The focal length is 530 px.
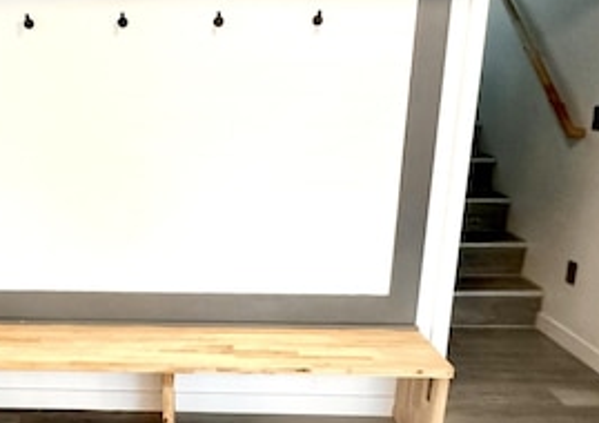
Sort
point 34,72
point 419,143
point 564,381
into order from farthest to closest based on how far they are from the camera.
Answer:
point 564,381, point 419,143, point 34,72

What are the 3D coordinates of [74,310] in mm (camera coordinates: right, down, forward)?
(-895, 388, 1958)

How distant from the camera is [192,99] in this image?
6.13 ft

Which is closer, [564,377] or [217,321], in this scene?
[217,321]

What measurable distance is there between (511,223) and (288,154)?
83.9 inches

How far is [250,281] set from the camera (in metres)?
2.11

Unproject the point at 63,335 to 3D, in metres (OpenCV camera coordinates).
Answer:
(-0.90, 0.46, 1.87)

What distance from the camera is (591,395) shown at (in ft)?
9.24

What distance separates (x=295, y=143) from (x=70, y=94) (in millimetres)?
855

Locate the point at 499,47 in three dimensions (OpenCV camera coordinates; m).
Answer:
(1.22, -1.11, 3.83)

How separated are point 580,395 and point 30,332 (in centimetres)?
238

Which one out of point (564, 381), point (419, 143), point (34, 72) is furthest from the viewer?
point (564, 381)

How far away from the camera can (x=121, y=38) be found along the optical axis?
174 cm

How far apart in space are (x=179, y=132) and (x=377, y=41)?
0.77 metres

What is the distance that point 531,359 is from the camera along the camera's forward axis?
3068mm

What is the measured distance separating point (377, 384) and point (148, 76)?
5.08 feet

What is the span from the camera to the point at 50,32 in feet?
5.51

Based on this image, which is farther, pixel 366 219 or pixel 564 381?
pixel 564 381

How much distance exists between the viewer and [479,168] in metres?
3.88

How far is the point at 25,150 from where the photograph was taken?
5.85 ft

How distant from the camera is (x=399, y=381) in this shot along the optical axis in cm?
237

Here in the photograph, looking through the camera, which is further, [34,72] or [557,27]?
[557,27]

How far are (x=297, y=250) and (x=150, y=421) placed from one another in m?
0.93
